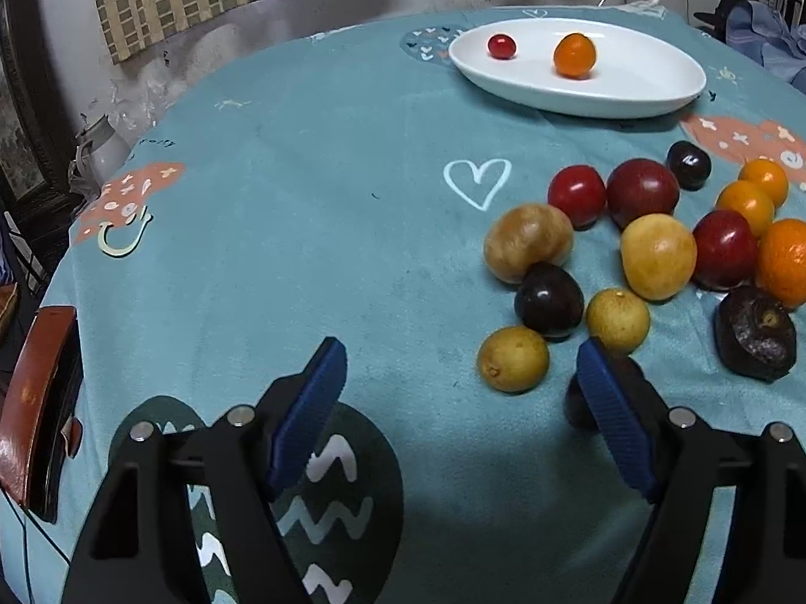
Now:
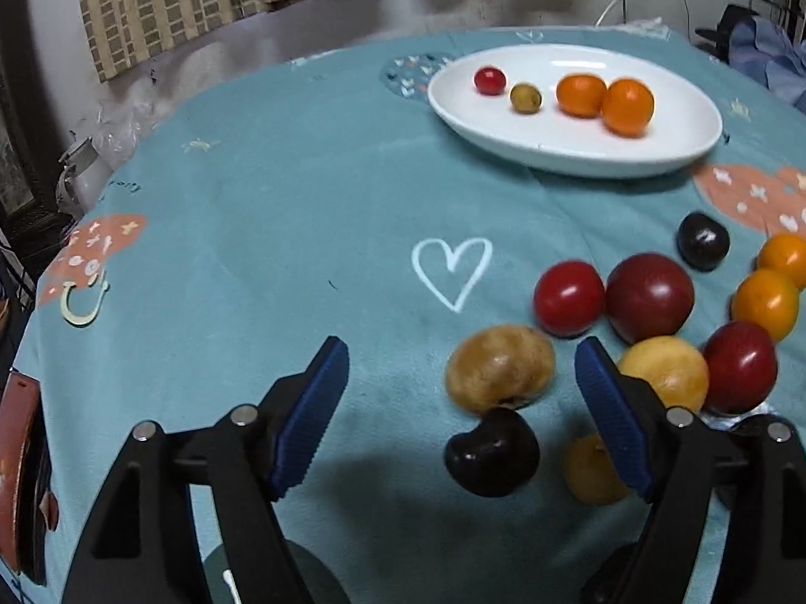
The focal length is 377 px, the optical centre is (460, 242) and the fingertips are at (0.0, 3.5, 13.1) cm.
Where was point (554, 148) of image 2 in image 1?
[560, 90]
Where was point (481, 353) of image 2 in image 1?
[520, 221]
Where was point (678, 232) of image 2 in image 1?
[667, 157]
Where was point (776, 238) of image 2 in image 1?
[753, 162]
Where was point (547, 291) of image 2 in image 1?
[559, 187]
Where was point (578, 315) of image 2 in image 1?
[585, 206]
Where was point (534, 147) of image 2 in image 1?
[543, 88]
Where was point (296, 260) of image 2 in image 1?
[340, 181]
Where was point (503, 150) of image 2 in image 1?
[516, 95]
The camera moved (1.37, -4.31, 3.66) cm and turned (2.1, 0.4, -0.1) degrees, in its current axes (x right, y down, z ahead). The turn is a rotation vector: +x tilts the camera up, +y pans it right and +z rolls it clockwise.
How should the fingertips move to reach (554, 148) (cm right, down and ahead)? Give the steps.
Match in image 1: (560, 90)
Lens distortion: too large to triangulate
Estimated depth: about 21.2 cm
Right of the camera: about 5.6 cm
Down from the camera: about -5.5 cm
From the fingertips = (right, down, depth) - fingertips = (5.6, -5.5, 21.2) - (0.0, 3.5, 13.1) = (5.6, -9.0, 8.1) cm
Would closing now pinch that exact spot? no
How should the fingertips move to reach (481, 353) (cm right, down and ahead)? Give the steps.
Match in image 1: (520, 221)
Lens distortion: small
Without the rotation = (520, 221) rotated by (-2.1, -0.4, 0.1) degrees = (517, 235)
Parallax in y = 235 - 353 = -118 px
Pixels from centre = 235 - 242 = -7 px
Depth = (focal length * move down - pixels from centre * move ahead) / parallax = (377 * (-4.31) - (-7) * 3.66) / (-118) = (-1624.87 - (-25.62)) / (-118) = -1599.25 / (-118) = 13.6 cm
Right of the camera = (x - centre x) * depth / focal length = (481 - 460) * 13.6 / 377 = 0.8 cm
Down from the camera = (y - centre y) * depth / focal length = (353 - 242) * 13.6 / 377 = 4.0 cm
From the fingertips = (right, down, depth) - fingertips = (0.8, 4.0, 13.6) - (0.0, 3.5, 13.1) = (0.8, 0.5, 0.5) cm
Would closing now pinch that exact spot? yes
